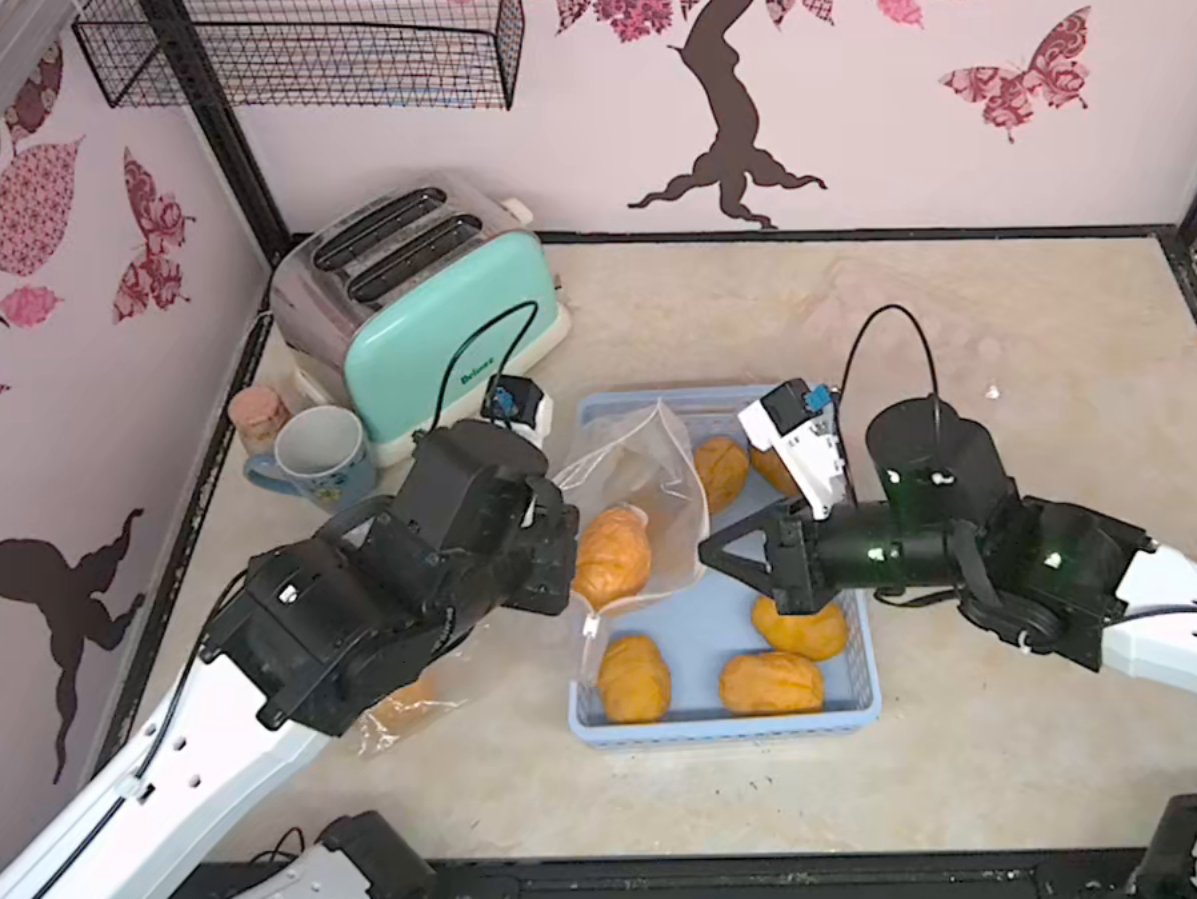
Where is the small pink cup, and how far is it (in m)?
(259, 411), 0.933 m
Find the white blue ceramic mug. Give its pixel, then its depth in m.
(319, 444), 0.944 m
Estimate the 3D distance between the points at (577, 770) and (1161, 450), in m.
0.683
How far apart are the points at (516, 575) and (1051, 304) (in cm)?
81.3
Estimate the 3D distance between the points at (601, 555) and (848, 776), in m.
0.314
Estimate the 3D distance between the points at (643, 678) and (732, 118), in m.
0.652
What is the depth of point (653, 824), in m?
0.806
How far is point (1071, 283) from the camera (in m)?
1.193
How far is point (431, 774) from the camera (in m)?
0.836
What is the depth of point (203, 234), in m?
1.080
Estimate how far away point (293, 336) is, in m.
0.978
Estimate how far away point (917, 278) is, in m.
1.186
